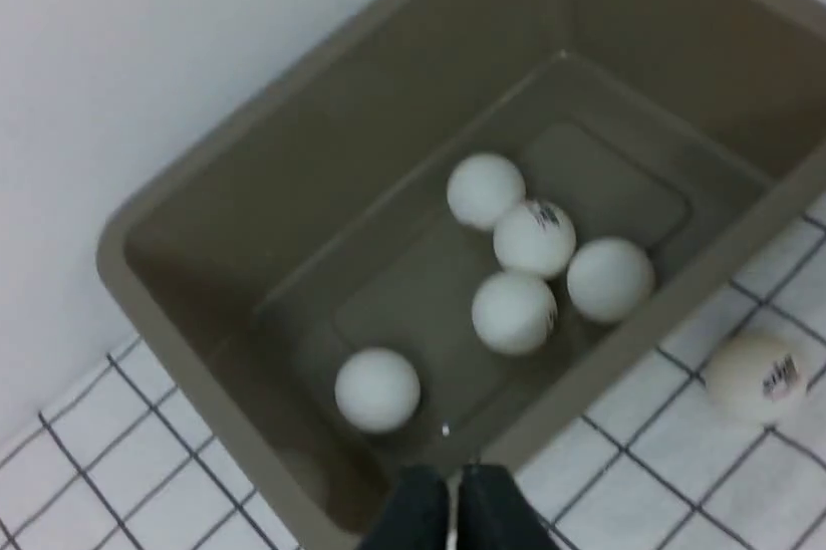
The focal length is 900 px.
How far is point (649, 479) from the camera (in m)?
0.393
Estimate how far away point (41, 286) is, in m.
0.446
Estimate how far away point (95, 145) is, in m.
0.418
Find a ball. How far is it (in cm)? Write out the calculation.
Location: (379, 387)
Edges: (377, 348), (377, 434)
Span in the image = 434 - 348 = 86 px
Actual span ≈ 3.9 cm
Depth = focal length · actual span / span in the image = 900 · 3.9 / 86 = 40.8 cm
